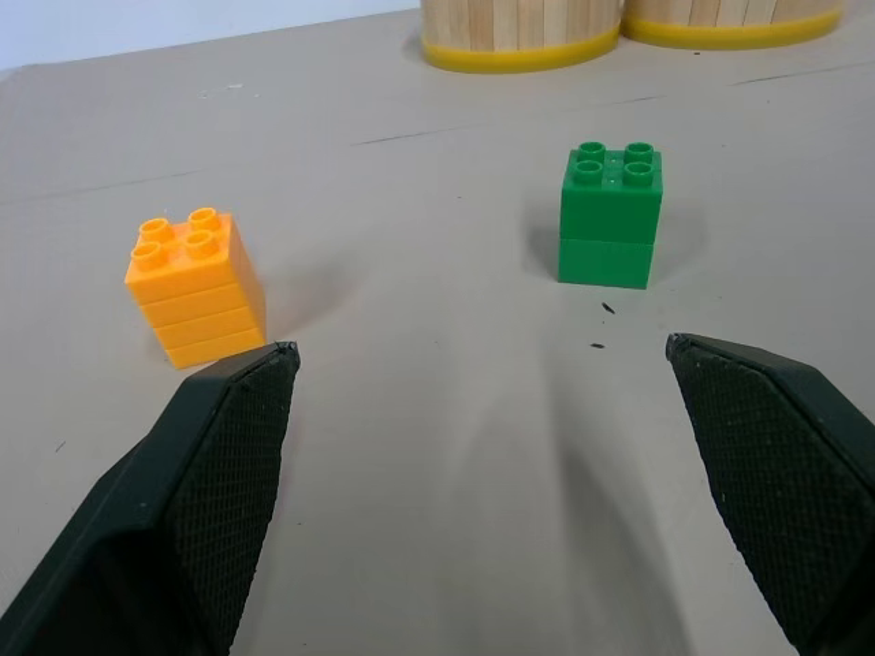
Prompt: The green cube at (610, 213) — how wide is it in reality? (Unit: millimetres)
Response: 30 mm

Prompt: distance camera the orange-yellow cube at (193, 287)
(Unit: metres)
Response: 0.159 m

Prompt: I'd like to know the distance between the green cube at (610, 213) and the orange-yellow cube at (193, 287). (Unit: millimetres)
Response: 128 mm

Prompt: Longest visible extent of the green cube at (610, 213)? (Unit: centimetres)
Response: 4.5 cm

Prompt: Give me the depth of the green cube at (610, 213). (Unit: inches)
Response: 6.6 in

